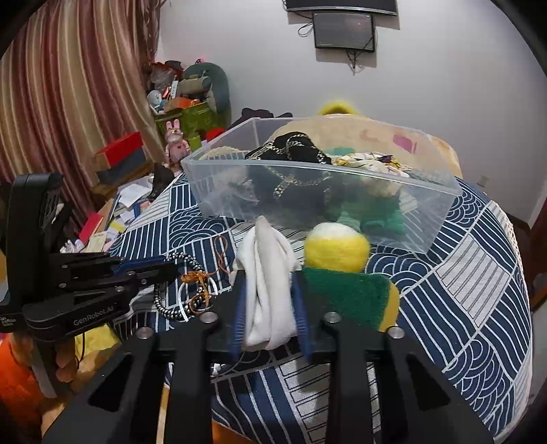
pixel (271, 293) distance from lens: 4 inches
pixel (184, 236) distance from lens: 9 inches
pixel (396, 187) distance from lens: 5 inches
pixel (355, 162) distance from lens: 7 inches
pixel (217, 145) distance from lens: 10 inches
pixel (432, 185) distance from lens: 5 inches
